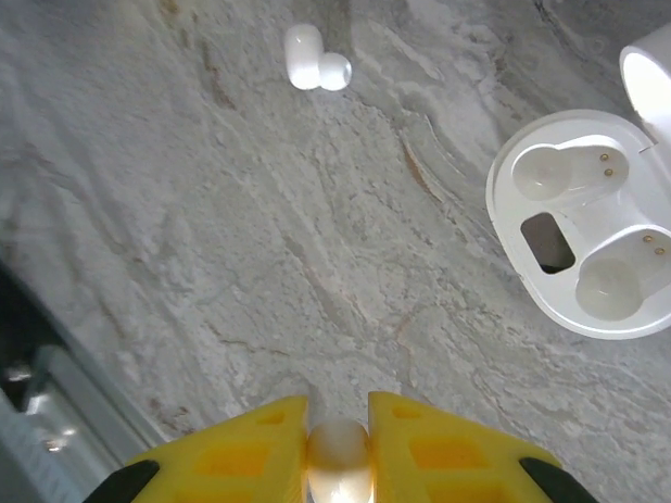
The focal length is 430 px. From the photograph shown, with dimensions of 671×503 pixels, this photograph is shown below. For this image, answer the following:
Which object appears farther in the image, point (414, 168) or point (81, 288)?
point (81, 288)

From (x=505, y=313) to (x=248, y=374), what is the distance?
4.45 inches

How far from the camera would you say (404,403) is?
0.273ft

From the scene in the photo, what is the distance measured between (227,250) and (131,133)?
0.082 metres

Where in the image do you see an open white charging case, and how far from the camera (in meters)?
(589, 226), 0.108 meters

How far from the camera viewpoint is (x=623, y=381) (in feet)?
0.393

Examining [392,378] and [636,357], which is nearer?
[636,357]

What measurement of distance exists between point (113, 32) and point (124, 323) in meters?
0.148

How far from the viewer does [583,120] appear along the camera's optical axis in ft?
0.351

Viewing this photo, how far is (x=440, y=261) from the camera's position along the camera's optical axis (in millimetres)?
142

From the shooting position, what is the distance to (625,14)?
0.112 metres

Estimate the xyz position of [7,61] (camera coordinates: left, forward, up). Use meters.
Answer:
(0.200, 0.256, 0.116)

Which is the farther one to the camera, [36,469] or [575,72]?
[36,469]

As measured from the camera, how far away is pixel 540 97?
0.123 metres

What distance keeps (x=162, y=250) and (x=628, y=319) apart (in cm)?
18.8

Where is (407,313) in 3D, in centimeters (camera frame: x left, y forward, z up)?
(-2.5, 14.9, -2.2)

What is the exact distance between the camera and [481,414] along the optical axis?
14.0cm

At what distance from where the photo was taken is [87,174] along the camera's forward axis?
9.04 inches
